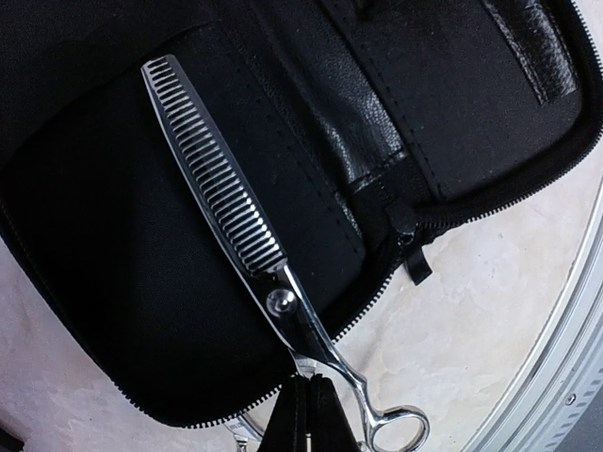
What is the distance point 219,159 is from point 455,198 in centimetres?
7.6

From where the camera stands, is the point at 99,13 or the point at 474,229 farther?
the point at 474,229

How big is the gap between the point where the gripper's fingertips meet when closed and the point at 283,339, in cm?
1.8

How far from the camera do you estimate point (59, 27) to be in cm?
7.6

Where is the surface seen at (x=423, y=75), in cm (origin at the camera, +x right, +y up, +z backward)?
(3.8, 4.7, -9.3)

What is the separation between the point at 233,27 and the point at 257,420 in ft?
0.51

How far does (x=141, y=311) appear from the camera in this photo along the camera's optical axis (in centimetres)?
9.3

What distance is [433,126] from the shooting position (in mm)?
97

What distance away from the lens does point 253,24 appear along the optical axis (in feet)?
0.29

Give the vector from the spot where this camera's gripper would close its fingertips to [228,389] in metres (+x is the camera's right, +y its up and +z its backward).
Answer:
(-0.026, -0.003, -0.005)

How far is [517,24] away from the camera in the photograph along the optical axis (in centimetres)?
8.4

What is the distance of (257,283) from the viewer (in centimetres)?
9.4

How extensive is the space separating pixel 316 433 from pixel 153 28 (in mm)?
119

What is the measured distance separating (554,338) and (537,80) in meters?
0.14

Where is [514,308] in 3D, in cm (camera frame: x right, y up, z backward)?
(10.3, -4.0, -13.6)

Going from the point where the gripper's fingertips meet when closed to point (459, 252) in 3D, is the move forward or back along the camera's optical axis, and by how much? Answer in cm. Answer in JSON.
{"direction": "forward", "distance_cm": 2.9}

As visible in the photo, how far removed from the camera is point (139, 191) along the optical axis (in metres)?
0.09

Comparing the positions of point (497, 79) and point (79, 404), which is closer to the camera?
point (497, 79)

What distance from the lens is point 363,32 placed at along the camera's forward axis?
0.09m

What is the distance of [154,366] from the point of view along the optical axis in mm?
96

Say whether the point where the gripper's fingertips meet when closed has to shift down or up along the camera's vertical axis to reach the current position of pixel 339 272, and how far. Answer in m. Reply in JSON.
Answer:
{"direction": "up", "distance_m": 0.036}

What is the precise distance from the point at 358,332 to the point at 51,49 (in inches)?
6.10

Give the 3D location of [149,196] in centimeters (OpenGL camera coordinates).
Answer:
(-4.5, 0.9, -9.1)

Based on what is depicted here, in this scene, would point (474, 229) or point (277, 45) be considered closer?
point (277, 45)

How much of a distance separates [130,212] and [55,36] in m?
0.07
